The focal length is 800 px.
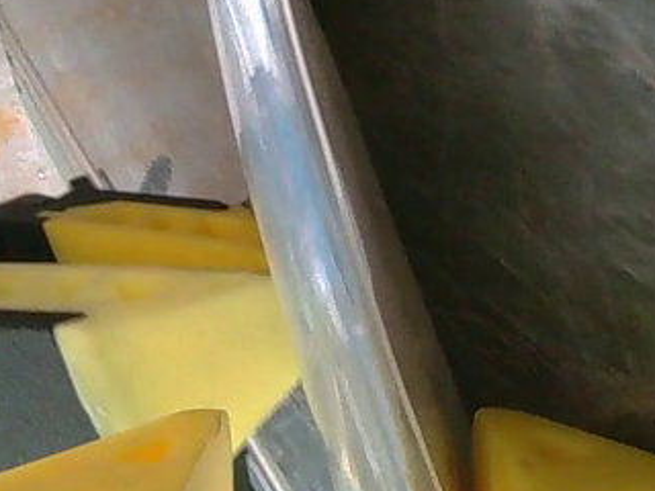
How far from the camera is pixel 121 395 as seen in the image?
0.125 metres

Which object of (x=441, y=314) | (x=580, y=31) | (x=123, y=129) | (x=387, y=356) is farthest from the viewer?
(x=123, y=129)

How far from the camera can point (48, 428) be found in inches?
5.05

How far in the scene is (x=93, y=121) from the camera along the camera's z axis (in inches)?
13.52

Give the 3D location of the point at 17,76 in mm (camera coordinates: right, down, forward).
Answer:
(-228, -124, 581)

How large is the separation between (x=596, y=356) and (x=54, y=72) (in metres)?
0.371

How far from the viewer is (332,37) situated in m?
0.111

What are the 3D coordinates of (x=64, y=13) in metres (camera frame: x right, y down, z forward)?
(-0.104, -0.092, 0.309)

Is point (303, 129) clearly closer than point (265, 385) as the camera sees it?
Yes

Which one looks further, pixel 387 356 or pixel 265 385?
pixel 265 385

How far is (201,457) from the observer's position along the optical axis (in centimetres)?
8.1

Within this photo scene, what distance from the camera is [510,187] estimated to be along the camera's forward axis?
0.288 feet

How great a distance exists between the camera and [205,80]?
0.173m

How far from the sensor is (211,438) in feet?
0.278

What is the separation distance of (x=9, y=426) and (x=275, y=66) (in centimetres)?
8.0

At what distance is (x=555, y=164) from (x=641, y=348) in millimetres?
20

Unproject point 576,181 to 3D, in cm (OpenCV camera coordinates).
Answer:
(2.4, -0.6, 7.7)

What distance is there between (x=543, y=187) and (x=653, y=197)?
0.015m

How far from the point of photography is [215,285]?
0.136 m

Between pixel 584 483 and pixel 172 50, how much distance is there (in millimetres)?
145

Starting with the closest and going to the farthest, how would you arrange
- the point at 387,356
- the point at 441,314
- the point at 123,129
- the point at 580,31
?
the point at 580,31
the point at 387,356
the point at 441,314
the point at 123,129

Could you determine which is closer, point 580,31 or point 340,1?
point 580,31

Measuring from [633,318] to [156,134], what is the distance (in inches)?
7.32
